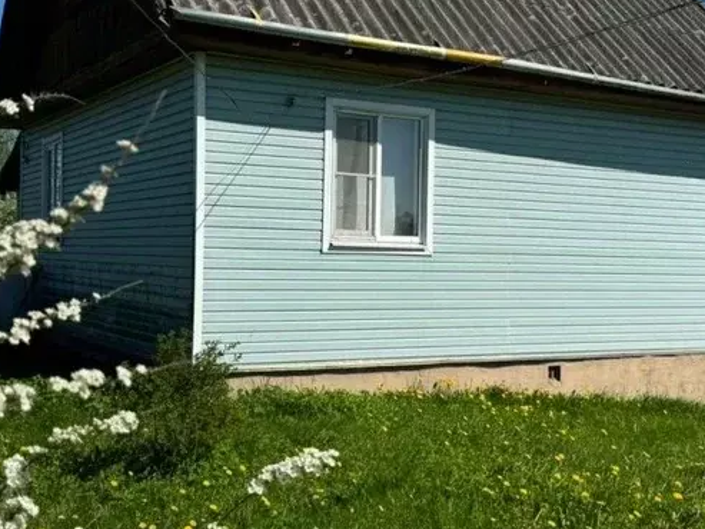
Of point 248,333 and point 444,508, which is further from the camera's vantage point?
point 248,333

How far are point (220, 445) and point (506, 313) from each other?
511cm

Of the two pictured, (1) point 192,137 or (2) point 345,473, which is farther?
(1) point 192,137

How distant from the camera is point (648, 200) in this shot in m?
12.9

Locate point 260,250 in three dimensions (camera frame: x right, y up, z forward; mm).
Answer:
(-909, 137, 10407)

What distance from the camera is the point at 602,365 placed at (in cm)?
1275

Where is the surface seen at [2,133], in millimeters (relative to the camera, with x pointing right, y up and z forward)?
(-10349, 3877, 31120)

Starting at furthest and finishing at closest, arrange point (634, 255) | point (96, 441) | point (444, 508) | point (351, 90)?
point (634, 255), point (351, 90), point (96, 441), point (444, 508)

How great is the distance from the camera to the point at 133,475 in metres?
7.06

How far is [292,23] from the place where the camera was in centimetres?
992

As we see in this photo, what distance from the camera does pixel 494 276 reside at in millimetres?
11826

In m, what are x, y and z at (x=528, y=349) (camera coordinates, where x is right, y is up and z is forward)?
(2.06, -0.99, 12.13)

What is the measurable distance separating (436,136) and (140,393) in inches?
183

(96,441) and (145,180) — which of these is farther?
(145,180)

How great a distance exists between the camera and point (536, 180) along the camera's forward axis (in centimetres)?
1204

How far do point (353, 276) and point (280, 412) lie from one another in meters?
2.13

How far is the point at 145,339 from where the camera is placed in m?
11.1

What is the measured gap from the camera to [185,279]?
33.9 feet

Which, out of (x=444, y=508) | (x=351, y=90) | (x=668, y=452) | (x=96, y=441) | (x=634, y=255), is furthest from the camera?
(x=634, y=255)

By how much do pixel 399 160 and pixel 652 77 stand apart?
11.1 feet

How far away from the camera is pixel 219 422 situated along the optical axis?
7728mm

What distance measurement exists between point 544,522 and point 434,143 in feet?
20.6

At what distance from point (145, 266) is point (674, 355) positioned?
22.2ft
